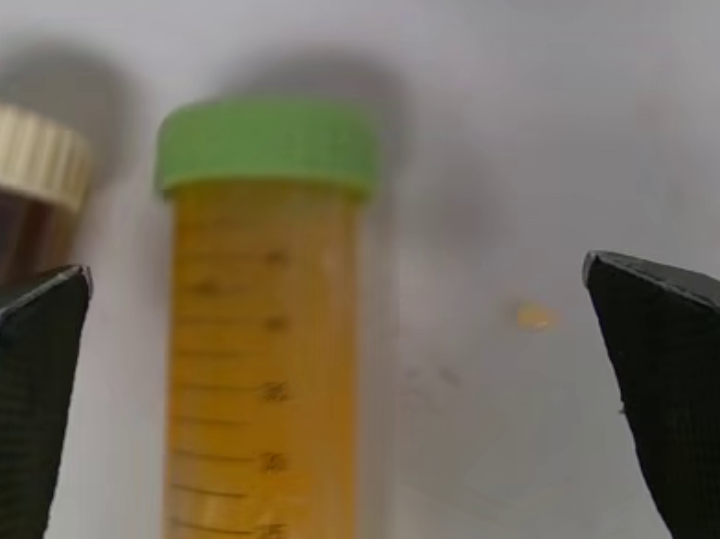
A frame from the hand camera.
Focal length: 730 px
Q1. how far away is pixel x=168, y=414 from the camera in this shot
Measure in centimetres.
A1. Roughly 11.3 cm

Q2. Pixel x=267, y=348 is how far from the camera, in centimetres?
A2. Roughly 10.8 cm

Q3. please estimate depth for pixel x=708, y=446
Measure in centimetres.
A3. Roughly 7.9 cm

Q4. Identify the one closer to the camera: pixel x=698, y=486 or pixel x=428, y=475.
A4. Pixel x=698, y=486

